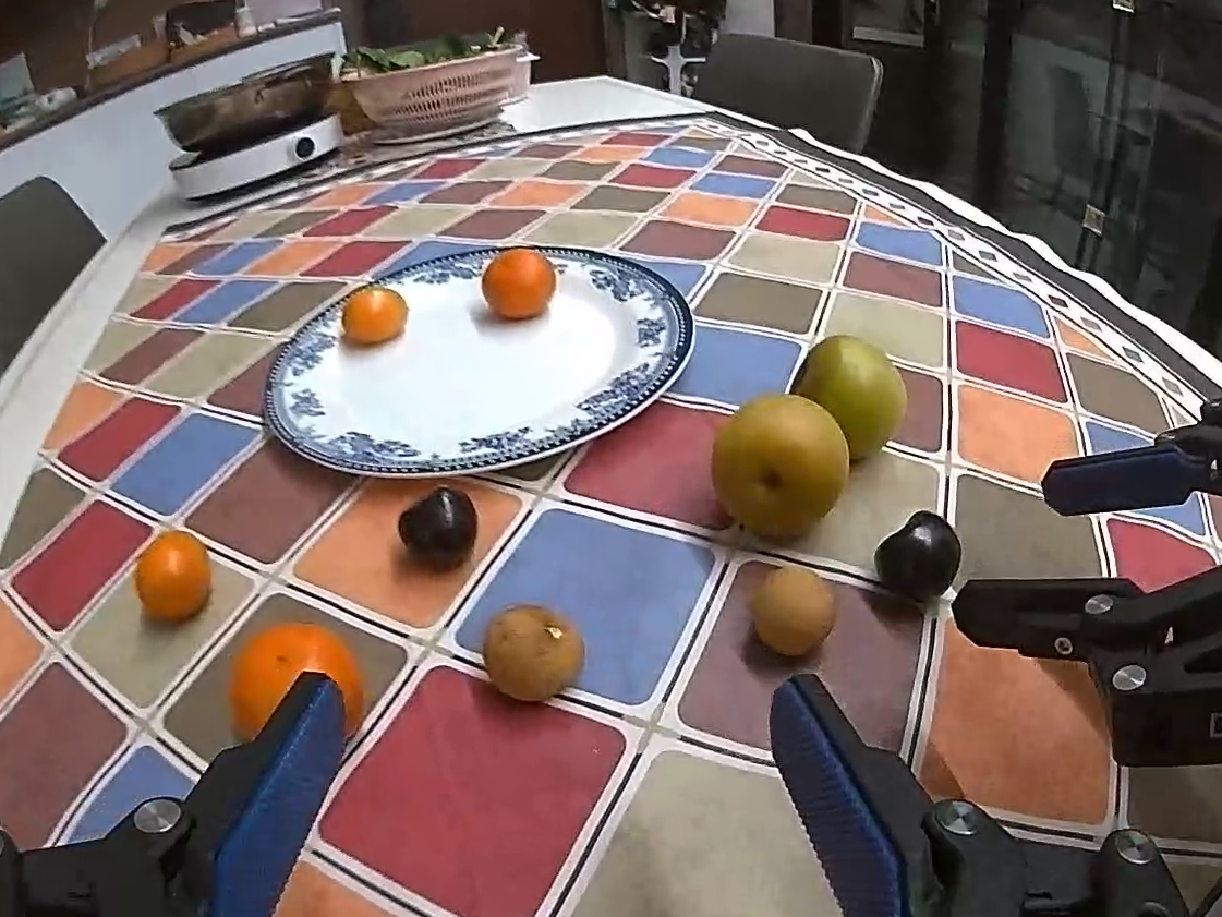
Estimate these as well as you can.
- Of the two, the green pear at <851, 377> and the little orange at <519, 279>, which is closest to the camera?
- Measured from the camera, the closer of the green pear at <851, 377> and the little orange at <519, 279> is the green pear.
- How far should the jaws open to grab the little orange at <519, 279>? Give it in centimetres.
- Edge to edge, the little orange at <519, 279> spans 4.0 cm.
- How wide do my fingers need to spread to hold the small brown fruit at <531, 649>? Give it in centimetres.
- The true width of the small brown fruit at <531, 649> is 2.8 cm.
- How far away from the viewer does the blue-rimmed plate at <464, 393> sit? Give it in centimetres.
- From the look of it, the blue-rimmed plate at <464, 393> is 31.2 cm from the camera.
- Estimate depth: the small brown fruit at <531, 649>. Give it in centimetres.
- The small brown fruit at <531, 649> sits 18.2 cm from the camera.
